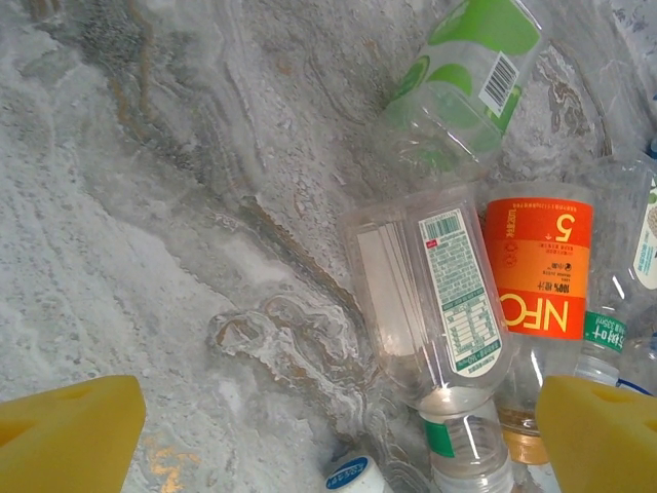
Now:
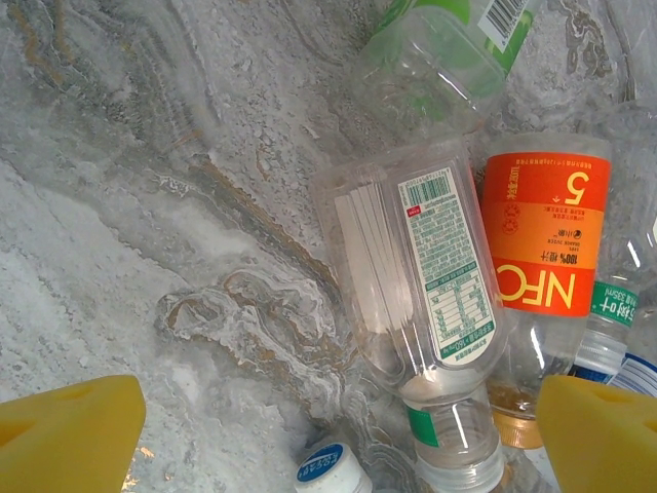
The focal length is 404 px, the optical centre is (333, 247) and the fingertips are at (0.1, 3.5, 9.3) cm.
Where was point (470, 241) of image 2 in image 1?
[478, 271]
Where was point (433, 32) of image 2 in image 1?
[439, 99]
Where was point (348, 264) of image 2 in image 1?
[370, 292]
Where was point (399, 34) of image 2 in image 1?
[412, 100]
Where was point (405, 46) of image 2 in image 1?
[416, 110]
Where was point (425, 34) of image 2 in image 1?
[432, 100]
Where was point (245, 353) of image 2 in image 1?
[281, 370]
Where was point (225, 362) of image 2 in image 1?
[264, 377]
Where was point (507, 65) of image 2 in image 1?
[502, 127]
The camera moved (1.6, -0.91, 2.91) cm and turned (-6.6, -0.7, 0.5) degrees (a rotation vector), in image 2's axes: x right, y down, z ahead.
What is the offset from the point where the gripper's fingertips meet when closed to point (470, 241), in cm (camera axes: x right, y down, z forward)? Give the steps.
Same point in image 1: (478, 271)
Lens distortion: small
Corrected for the turn = (478, 271) rotated by (6.6, 0.7, -0.5) degrees = (484, 223)
Parallax in y = 223 - 241 = -18 px
Pixels from centre = 223 - 247 = -24 px
Depth = (focal length * move down - pixels from centre * move ahead) / parallax = (404 * (-0.91) - (-24) * 2.91) / (-18) = (-367.64 - (-69.84)) / (-18) = -297.8 / (-18) = 16.5 cm
Right of the camera = (x - centre x) * depth / focal length = (470 - 333) * 16.5 / 404 = 5.6 cm
Down from the camera = (y - centre y) * depth / focal length = (241 - 247) * 16.5 / 404 = -0.2 cm
From the fingertips = (right, down, depth) - fingertips = (5.6, -0.2, 16.5) - (0.1, 3.5, 9.3) = (5.5, -3.7, 7.2) cm
If I closed now, would that point be between the fingertips? no
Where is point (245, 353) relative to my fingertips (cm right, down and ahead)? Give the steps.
Same point in image 1: (281, 370)
Lens distortion: small
Corrected for the turn = (281, 370) rotated by (6.6, 0.7, -0.5) degrees = (288, 321)
Parallax in x = 288 - 245 = 43 px
Pixels from centre = 288 - 333 = -45 px
Depth = (focal length * move right - pixels from centre * move ahead) / parallax = (404 * 1.6 - (-45) * 2.91) / 43 = (646.4 - (-130.95)) / 43 = 777.35 / 43 = 18.1 cm
Right of the camera = (x - centre x) * depth / focal length = (245 - 333) * 18.1 / 404 = -3.9 cm
Down from the camera = (y - centre y) * depth / focal length = (353 - 247) * 18.1 / 404 = 4.7 cm
From the fingertips = (right, down, depth) - fingertips = (-3.9, 4.7, 18.1) - (0.1, 3.5, 9.3) = (-4.0, 1.2, 8.8) cm
If I closed now, would that point be between the fingertips? no
